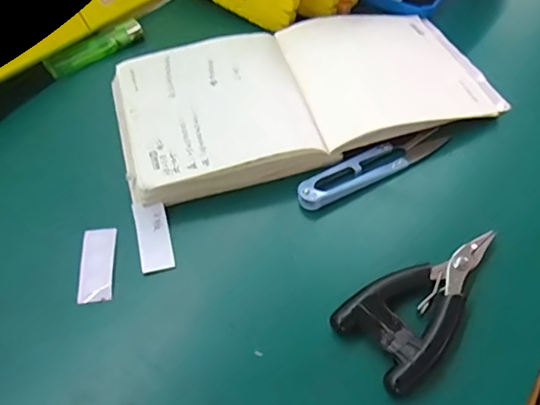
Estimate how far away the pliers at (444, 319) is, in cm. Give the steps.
Opposite edges: (375, 340), (495, 233)
True span across the line of sight ≈ 8.2 cm
Apparent span = √((495 − 375)² + (340 − 233)²) = 161 px
Focal length ≈ 520 px
Distance = focal length × true span / apparent span = 520 × 8.2 / 161 = 26.5 cm
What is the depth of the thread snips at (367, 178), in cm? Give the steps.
Opposite edges: (300, 206), (448, 136)
True span across the line of sight ≈ 10.1 cm
Apparent span = √((448 − 300)² + (206 − 136)²) = 164 px
Distance = focal length × true span / apparent span = 520 × 10.1 / 164 = 32.0 cm
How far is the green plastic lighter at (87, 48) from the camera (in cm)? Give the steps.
Opposite edges: (47, 71), (140, 24)
True span across the line of sight ≈ 7.9 cm
Apparent span = √((140 − 47)² + (71 − 24)²) = 104 px
Distance = focal length × true span / apparent span = 520 × 7.9 / 104 = 39.5 cm
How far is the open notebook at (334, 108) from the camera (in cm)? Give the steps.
Opposite edges: (125, 157), (484, 75)
True span across the line of sight ≈ 25.0 cm
Apparent span = √((484 − 125)² + (157 − 75)²) = 368 px
Distance = focal length × true span / apparent span = 520 × 25.0 / 368 = 35.3 cm
